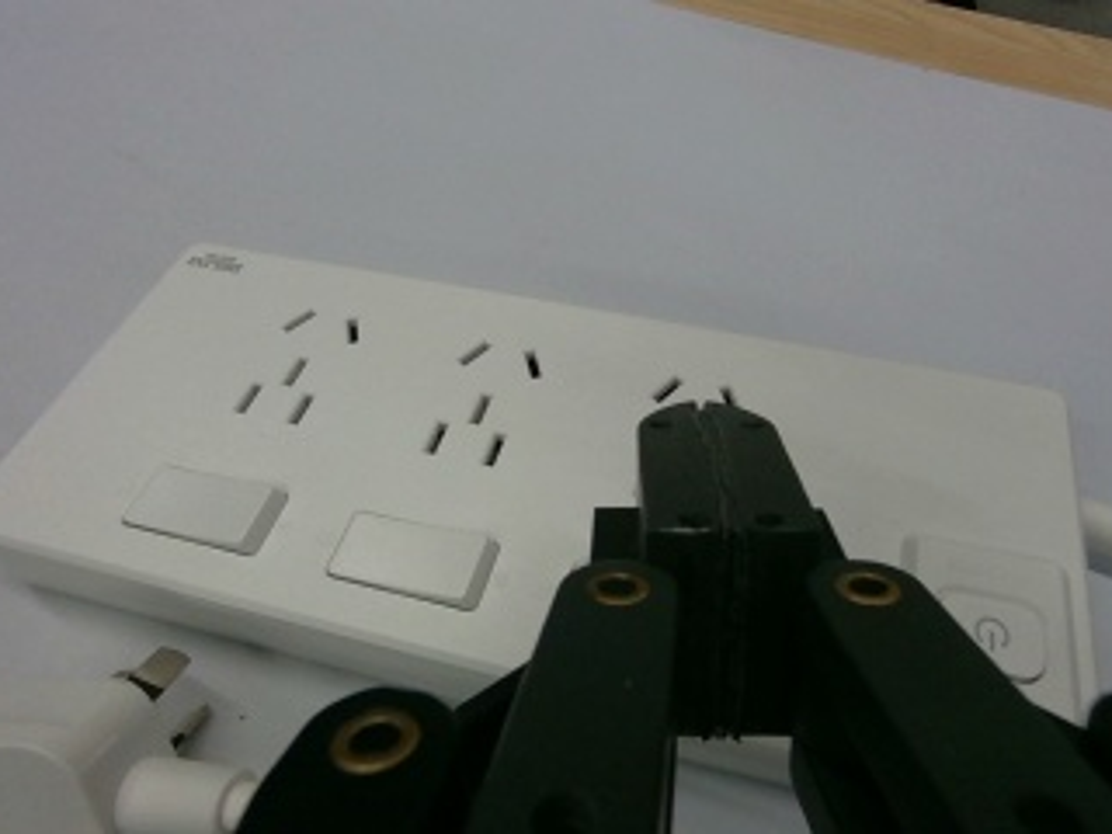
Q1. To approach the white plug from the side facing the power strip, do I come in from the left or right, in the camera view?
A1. Right.

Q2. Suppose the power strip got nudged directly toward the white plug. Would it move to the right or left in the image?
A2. Left.

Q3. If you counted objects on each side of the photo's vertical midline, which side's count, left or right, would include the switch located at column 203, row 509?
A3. Left.

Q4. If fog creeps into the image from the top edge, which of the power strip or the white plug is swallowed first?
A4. The power strip.

